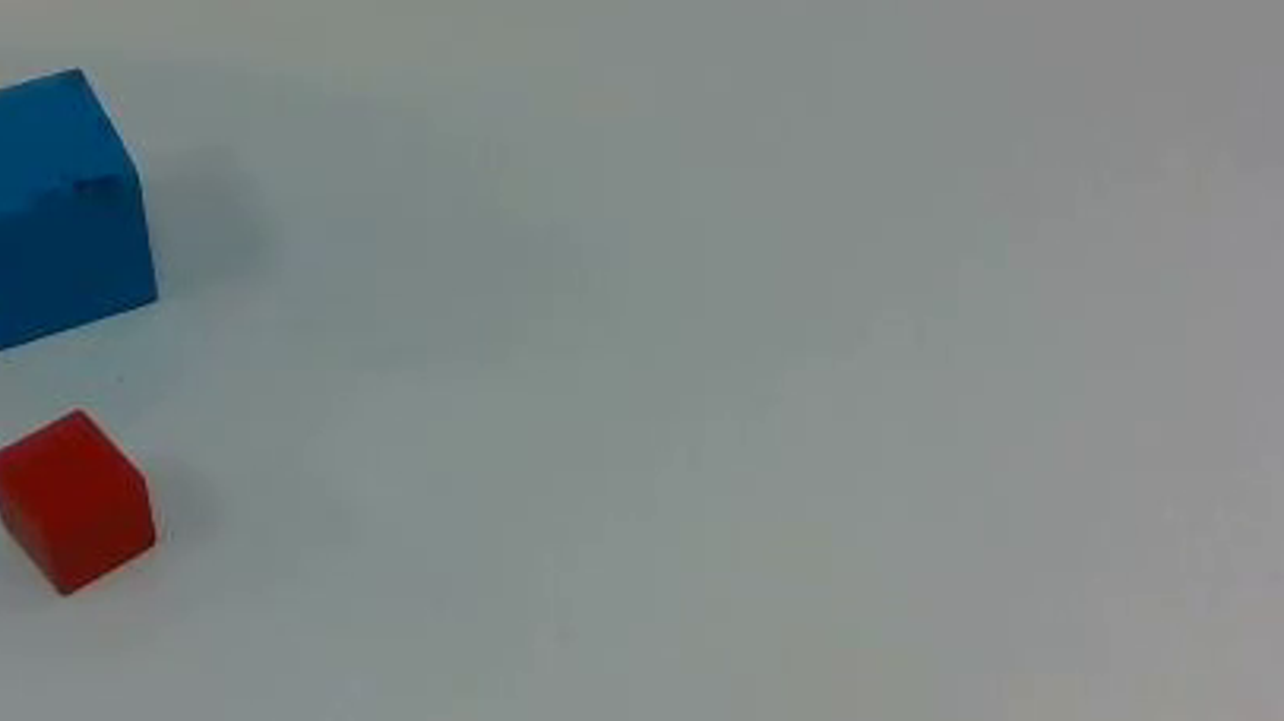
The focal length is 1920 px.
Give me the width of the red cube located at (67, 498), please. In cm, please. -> 3.5 centimeters
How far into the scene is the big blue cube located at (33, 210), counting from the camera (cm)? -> 49.8 centimeters
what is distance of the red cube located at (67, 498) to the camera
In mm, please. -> 464 millimeters
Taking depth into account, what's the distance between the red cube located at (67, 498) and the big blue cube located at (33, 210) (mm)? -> 83 millimeters
